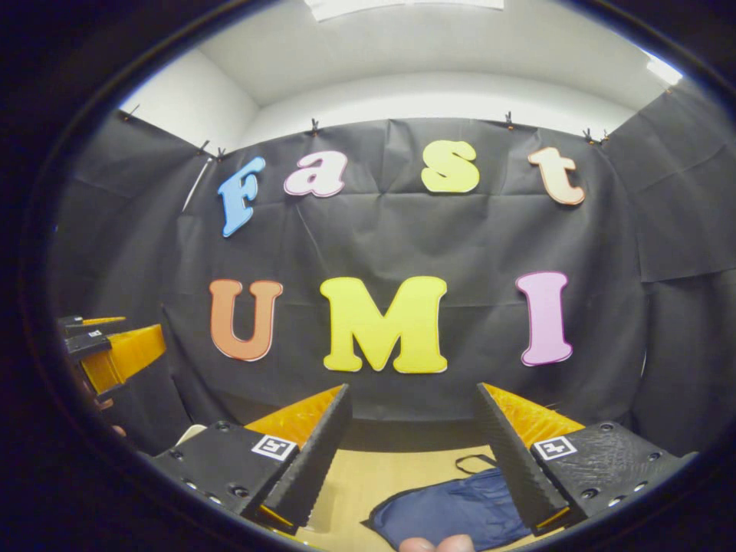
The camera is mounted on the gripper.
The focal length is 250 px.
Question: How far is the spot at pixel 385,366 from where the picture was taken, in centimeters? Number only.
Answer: 61.5

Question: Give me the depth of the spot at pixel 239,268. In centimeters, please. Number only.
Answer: 71.1

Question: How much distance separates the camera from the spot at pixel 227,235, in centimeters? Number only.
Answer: 73.1

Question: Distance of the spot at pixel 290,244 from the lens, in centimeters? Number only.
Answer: 68.5

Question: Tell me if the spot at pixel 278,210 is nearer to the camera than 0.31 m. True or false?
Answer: false

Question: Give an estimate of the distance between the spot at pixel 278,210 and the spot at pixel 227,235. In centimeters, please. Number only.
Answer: 21.6

